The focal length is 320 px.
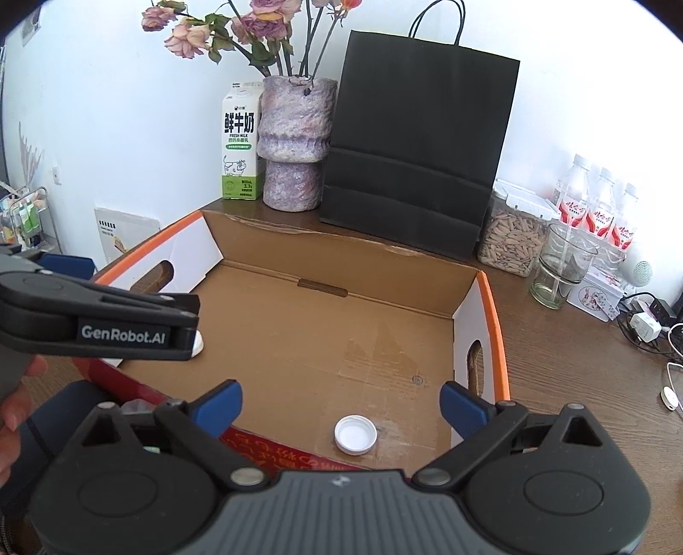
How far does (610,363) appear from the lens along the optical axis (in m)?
0.317

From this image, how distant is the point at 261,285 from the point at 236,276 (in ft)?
0.118

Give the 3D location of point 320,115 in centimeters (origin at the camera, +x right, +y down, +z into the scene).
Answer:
(-3.4, -30.8, 44.0)

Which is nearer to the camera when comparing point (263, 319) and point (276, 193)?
point (263, 319)

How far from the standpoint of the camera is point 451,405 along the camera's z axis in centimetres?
11.9

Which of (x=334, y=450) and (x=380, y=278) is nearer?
(x=334, y=450)

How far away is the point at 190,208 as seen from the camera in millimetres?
755

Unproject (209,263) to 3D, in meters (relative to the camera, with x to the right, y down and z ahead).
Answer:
(-0.161, -0.054, 0.360)

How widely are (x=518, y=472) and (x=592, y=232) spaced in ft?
1.845

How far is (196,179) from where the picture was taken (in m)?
0.696

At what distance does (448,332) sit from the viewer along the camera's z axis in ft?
1.082

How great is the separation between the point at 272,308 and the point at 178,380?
0.126 meters

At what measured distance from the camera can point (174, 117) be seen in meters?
0.607

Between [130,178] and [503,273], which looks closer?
[503,273]

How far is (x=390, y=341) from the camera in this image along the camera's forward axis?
12.26 inches

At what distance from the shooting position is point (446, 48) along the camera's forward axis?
31.3cm

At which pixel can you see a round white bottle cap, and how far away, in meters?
(355, 434), 0.224 meters

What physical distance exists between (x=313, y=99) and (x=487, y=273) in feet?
1.260
